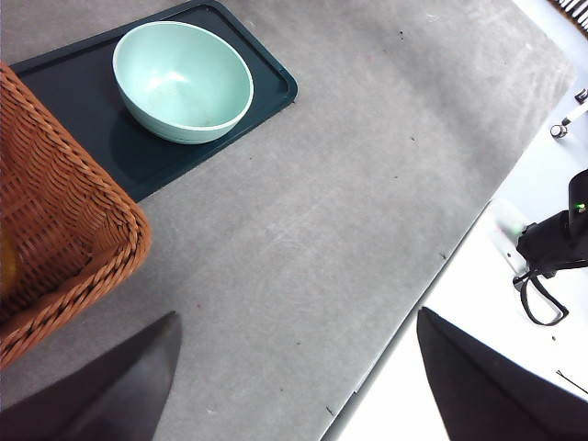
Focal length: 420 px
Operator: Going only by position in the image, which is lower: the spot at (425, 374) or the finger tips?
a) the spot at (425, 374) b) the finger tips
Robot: a
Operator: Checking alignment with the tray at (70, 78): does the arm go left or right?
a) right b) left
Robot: b
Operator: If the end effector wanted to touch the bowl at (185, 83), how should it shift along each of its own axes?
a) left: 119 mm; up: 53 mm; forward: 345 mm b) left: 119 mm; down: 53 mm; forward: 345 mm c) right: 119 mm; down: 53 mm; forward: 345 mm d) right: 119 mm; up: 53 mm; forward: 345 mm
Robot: a
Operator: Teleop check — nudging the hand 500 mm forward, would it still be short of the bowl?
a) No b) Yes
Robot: a
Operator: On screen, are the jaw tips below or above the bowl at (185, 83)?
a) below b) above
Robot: a
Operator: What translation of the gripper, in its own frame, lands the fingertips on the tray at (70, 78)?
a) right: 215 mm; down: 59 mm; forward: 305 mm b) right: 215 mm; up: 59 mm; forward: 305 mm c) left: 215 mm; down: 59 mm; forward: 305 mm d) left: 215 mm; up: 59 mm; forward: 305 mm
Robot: d
